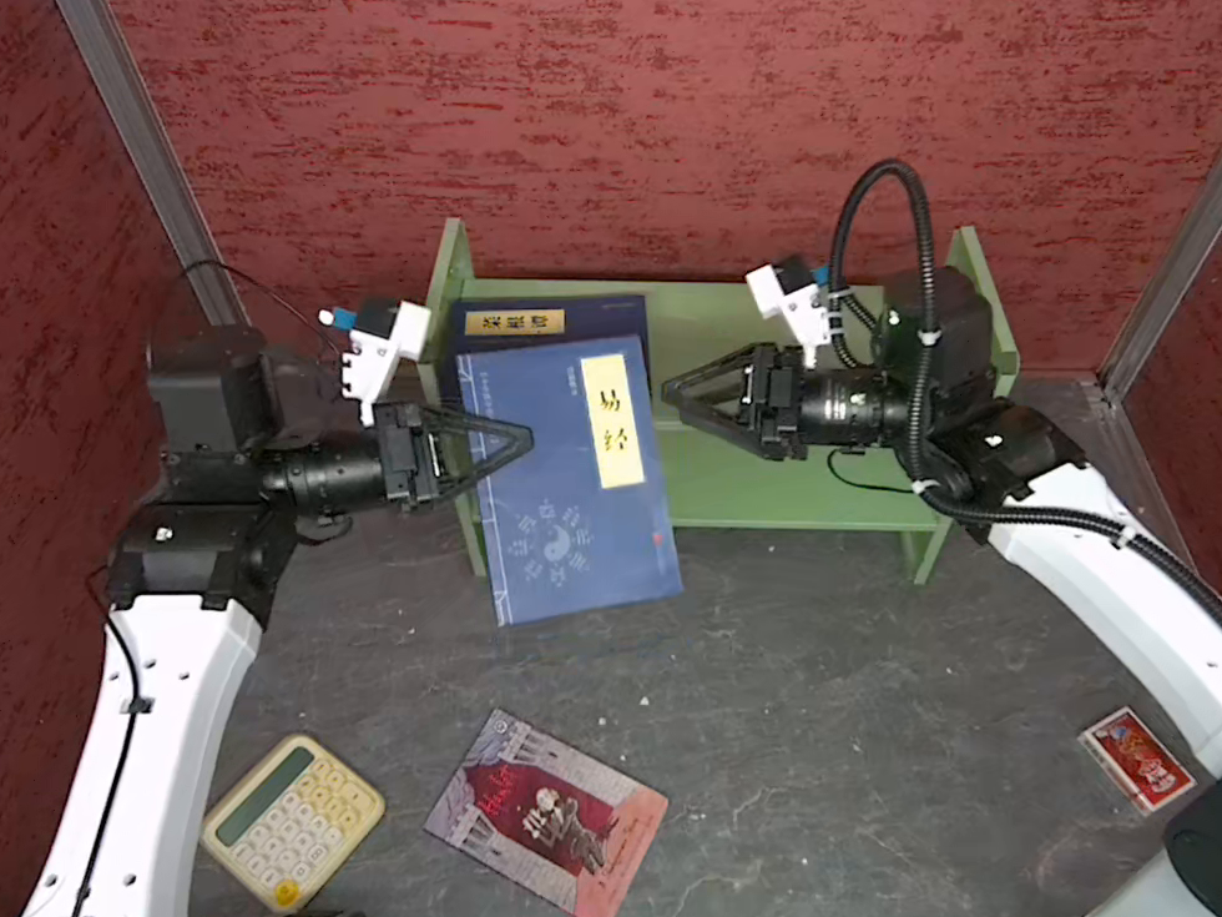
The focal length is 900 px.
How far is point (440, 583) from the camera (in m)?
1.02
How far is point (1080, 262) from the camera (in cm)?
112.9
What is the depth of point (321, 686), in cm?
94.7
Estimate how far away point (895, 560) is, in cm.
105.0
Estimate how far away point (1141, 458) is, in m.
1.23
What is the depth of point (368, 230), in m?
1.09
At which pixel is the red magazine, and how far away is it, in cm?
(551, 824), 84.8 cm
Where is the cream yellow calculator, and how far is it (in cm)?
(301, 815), 83.7 cm
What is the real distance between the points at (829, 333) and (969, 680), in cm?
47.9
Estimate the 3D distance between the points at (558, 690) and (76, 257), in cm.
64.5
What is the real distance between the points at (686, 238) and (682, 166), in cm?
10.4
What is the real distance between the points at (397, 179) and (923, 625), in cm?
77.8
